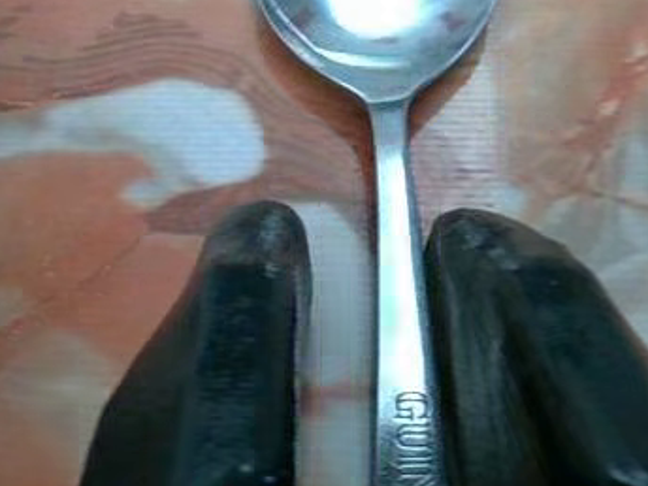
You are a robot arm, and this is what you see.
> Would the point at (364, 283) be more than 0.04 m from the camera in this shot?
Yes
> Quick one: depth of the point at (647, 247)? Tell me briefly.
Its depth is about 0.108 m.
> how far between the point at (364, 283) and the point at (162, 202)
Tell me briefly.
I'd say 0.032 m.
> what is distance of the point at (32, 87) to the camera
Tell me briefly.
Estimated at 0.118 m.
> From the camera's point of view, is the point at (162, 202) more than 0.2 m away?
No
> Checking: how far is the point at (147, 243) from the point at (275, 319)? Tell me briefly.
~0.044 m
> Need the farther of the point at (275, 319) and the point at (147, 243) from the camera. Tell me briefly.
Looks like the point at (147, 243).
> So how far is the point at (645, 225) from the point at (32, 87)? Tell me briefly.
Straight line: 0.093 m.
